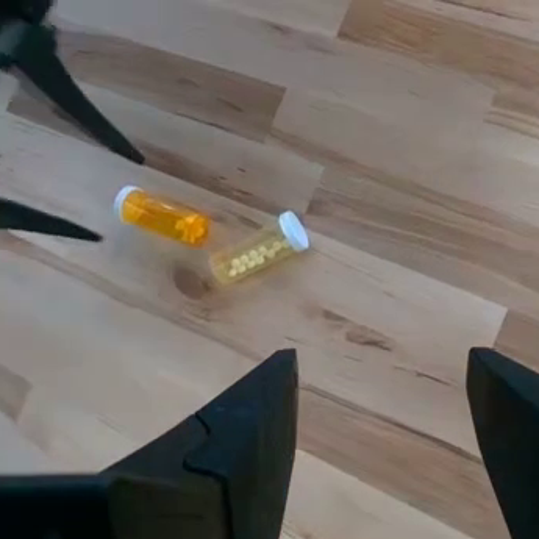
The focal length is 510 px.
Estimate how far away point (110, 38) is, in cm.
39.6
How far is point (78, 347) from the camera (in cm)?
36.7
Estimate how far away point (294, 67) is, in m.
0.356
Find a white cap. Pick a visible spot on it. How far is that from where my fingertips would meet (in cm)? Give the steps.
Where the fingertips would meet: pixel (391, 367), depth ≈ 10.9 cm
White cap: pixel (289, 224), depth ≈ 31.9 cm
Forward = object depth − fingertip depth = 31.9 − 10.9 = 21.0 cm
Right of the fingertips ≈ -4.4 cm
Down from the fingertips ≈ -5.4 cm
Straight-line distance = √(forward² + right² + down²) = √(21.0² + (-4.4)² + (-5.4)²) = 22.1 cm
